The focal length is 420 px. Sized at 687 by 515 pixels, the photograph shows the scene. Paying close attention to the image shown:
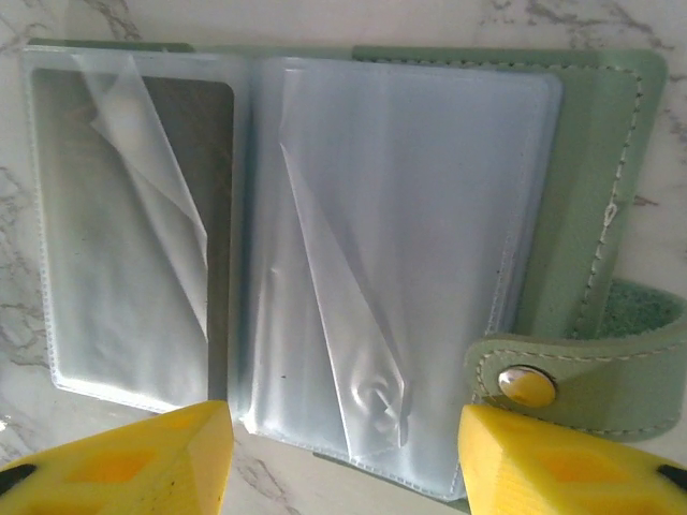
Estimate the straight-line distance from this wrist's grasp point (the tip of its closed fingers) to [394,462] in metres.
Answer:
0.029

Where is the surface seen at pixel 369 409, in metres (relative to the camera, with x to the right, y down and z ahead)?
(0.007, 0.038, 0.107)

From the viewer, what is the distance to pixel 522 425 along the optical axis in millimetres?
78

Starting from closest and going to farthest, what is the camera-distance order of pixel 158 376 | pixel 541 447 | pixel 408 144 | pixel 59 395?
pixel 541 447, pixel 408 144, pixel 158 376, pixel 59 395

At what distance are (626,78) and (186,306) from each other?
10.9 cm

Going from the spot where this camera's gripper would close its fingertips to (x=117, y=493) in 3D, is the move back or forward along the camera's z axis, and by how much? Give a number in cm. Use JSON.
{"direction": "back", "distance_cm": 3.6}

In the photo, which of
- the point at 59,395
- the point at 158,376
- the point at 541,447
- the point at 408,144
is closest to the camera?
the point at 541,447

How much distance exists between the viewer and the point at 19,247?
15.3 centimetres

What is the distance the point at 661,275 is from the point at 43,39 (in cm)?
17.5

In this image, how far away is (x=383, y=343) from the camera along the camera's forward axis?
4.03 inches

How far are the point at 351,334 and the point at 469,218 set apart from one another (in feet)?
0.127

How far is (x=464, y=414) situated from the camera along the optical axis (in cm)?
8.8

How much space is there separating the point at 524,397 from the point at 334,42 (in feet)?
0.279

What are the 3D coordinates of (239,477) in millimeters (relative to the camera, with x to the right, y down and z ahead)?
(-33, 70, 136)

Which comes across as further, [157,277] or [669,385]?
[157,277]

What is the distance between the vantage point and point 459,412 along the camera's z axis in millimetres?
102

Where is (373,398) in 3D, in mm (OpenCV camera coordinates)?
(7, 35, 106)

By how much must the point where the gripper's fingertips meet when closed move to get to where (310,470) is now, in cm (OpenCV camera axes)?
(-1.0, 2.6, 3.1)

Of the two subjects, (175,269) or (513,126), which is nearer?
(513,126)

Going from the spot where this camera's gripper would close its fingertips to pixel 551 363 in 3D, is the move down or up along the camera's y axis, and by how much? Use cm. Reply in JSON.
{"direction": "up", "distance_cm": 1.8}

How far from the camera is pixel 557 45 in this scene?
8.0 centimetres

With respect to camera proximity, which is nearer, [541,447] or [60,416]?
[541,447]

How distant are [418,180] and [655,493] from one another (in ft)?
0.216

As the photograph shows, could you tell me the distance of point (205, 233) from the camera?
0.104 m

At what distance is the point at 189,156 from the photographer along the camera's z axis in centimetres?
10.0

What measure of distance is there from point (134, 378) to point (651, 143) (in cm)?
13.6

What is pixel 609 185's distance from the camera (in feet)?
0.267
